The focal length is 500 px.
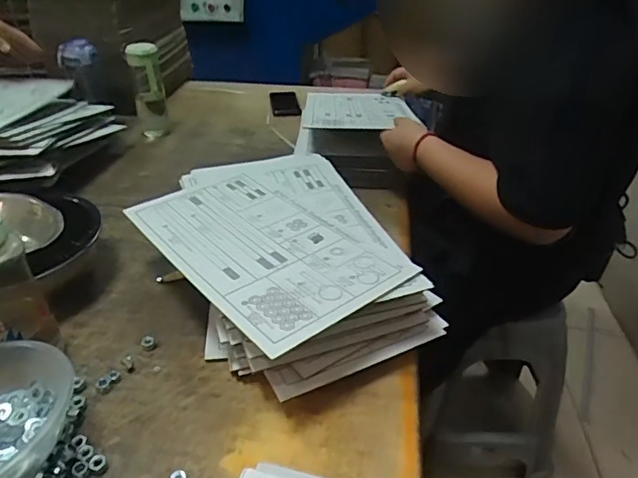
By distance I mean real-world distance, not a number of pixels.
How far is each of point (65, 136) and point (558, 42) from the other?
2.920 feet

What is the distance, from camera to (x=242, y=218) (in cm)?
73.1

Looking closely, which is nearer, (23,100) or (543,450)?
(23,100)

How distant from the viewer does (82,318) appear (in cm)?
68.8

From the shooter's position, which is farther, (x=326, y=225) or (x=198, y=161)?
(x=198, y=161)

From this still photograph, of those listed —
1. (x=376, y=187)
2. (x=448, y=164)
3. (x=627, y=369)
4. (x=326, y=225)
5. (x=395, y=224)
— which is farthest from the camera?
(x=627, y=369)

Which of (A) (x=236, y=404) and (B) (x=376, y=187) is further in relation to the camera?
(B) (x=376, y=187)

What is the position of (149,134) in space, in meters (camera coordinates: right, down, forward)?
(-0.412, -0.254, 1.225)

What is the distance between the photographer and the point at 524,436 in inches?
46.26

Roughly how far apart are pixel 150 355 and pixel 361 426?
27.9 centimetres

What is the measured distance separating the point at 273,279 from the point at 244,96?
0.964m

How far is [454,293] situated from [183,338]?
1.673 feet

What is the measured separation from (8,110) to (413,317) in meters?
0.818

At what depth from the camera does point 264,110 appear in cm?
135.7

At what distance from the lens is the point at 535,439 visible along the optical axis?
117.2cm

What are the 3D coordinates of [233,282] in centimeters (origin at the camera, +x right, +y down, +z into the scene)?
(-10.1, 5.2, 60.0)

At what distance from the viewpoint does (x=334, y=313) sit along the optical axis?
54.5cm

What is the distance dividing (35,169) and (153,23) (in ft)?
2.642

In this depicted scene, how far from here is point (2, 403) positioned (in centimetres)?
53.4

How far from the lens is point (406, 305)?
60.7 cm

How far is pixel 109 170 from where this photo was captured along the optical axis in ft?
3.465

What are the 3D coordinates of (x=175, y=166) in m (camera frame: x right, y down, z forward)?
(-0.315, -0.159, 1.108)

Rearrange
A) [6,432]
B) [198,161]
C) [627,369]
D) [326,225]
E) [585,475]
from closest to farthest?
[6,432] → [326,225] → [198,161] → [585,475] → [627,369]
